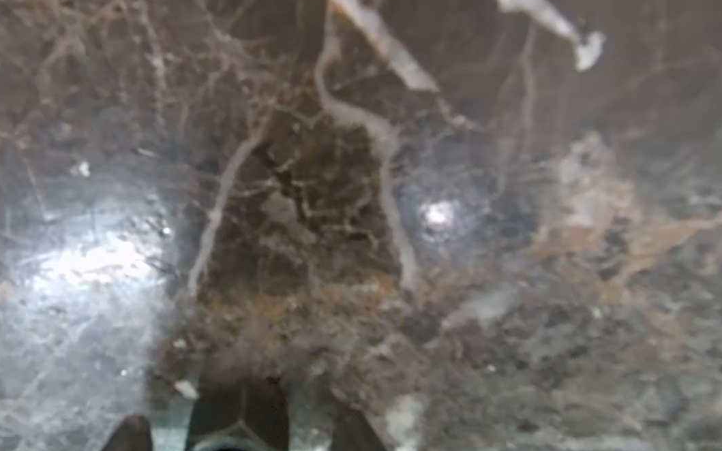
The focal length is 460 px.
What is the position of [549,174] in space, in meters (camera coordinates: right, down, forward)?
(0.030, -0.009, 0.088)

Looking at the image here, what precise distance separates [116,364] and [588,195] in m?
0.095

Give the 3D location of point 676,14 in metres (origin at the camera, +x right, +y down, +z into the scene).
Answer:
(0.045, -0.030, 0.080)

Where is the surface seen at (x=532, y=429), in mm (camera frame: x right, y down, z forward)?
(33, 39, 112)

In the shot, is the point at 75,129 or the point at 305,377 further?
the point at 305,377

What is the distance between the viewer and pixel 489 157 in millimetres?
85

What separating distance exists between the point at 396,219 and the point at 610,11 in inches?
1.71

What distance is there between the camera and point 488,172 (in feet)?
0.283

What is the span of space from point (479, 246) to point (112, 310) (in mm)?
72

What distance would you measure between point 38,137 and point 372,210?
0.202 ft

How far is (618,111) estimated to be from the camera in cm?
8.5

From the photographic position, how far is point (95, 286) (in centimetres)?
8.4

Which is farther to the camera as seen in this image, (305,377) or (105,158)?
(305,377)

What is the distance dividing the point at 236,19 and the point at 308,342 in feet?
0.195

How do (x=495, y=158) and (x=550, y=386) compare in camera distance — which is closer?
(x=495, y=158)

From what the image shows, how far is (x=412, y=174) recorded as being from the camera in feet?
0.277

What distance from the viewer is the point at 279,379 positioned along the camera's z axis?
0.099 m

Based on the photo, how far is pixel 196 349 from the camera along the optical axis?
0.304 feet

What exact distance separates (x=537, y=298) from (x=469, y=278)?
0.013 m

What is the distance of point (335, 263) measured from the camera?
0.089 metres

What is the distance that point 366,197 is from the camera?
8.5cm
